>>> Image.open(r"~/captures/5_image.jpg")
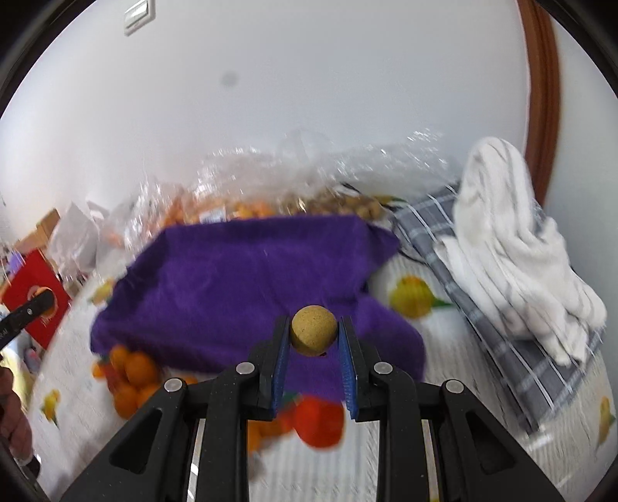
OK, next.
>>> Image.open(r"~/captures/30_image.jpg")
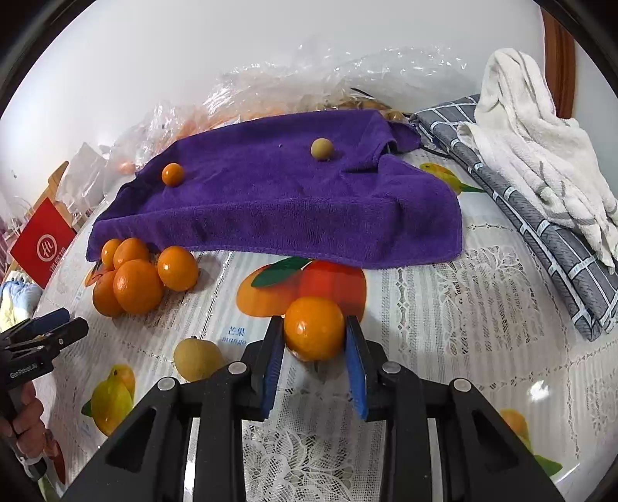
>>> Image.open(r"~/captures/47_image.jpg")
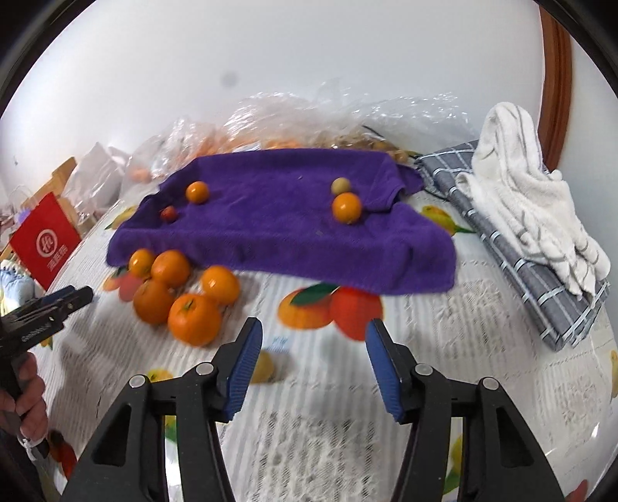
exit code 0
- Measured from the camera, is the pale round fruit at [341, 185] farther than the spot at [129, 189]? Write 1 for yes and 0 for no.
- 0
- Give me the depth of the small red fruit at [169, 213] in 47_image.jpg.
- Approximately 27.0 centimetres
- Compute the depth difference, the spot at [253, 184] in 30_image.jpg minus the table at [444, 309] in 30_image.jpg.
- Approximately 10.4 centimetres
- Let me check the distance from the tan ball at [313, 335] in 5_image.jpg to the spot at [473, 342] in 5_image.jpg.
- Approximately 18.5 centimetres
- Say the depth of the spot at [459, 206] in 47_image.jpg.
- Approximately 24.6 centimetres
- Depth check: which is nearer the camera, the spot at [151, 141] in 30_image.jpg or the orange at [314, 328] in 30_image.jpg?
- The orange at [314, 328] in 30_image.jpg
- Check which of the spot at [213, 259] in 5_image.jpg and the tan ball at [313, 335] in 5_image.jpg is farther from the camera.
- The spot at [213, 259] in 5_image.jpg
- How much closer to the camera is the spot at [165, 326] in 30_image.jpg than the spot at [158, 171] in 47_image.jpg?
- 23.2 centimetres
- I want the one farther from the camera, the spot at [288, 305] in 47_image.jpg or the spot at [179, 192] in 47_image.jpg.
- The spot at [179, 192] in 47_image.jpg
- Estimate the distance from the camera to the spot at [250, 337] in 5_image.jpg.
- Approximately 22.4 centimetres
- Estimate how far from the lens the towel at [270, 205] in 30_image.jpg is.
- Approximately 14.6 centimetres
